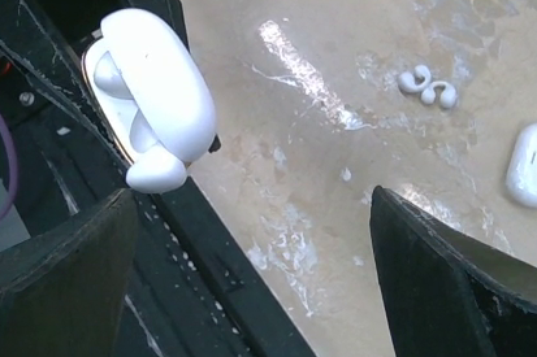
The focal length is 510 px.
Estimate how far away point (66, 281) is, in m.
0.094
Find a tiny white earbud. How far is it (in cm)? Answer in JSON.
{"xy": [415, 82], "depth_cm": 43.2}
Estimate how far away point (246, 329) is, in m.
0.411
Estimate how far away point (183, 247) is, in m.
0.437
